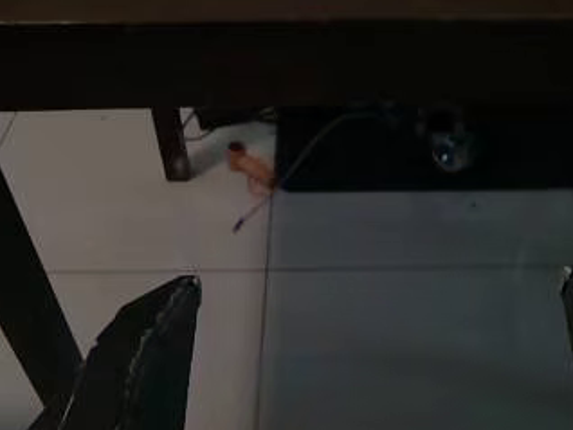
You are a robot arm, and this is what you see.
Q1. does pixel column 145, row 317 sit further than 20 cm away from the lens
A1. no

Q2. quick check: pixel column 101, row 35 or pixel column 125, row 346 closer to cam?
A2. pixel column 125, row 346

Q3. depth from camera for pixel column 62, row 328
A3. about 71.6 cm

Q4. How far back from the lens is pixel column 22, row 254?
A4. about 63.1 cm

